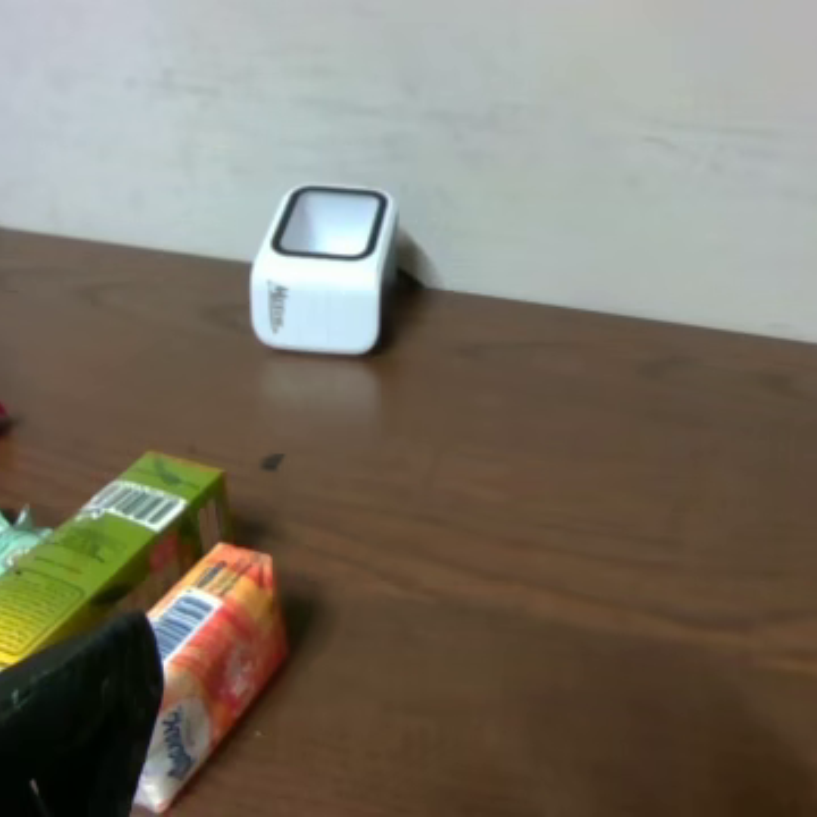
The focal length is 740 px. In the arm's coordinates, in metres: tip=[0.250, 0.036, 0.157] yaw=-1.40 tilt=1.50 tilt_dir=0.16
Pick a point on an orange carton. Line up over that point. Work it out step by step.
Orange carton: at (216, 620)
Spot straight below the gripper: below the image
Error right in the image ≈ -0.095 m
Error up in the image ≈ 0.110 m
Image right, in the arm's axes = (cos(yaw), sin(yaw)) = (cos(-1.40), sin(-1.40)) = (0.170, -0.985)
Image up, in the arm's axes = (-sin(yaw), cos(yaw)) = (0.985, 0.170)
Move = error right * image right + error up * image up = -0.095 * (0.170, -0.985) + 0.110 * (0.985, 0.170) = (0.092, 0.112) m
Target = tip + move = (0.250, 0.036) + (0.092, 0.112) = (0.342, 0.148) m
Length of the move = sqrt(0.092^2 + 0.112^2) = 0.145 m
Already lined up (within 0.02 m)? 0.145 >= 0.02, so no
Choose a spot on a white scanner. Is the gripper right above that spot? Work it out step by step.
White scanner: at (323, 275)
Spot straight below the gripper: below the image
Error right in the image ≈ -0.127 m
Error up in the image ≈ 0.399 m
Image right, in the arm's axes = (cos(yaw), sin(yaw)) = (cos(-1.40), sin(-1.40)) = (0.170, -0.985)
Image up, in the arm's axes = (-sin(yaw), cos(yaw)) = (0.985, 0.170)
Move = error right * image right + error up * image up = -0.127 * (0.170, -0.985) + 0.399 * (0.985, 0.170) = (0.371, 0.193) m
Target = tip + move = (0.250, 0.036) + (0.371, 0.193) = (0.621, 0.229) m
Length of the move = sqrt(0.371^2 + 0.193^2) = 0.418 m
Lined up (within 0.02 m)? 0.418 >= 0.02, so no
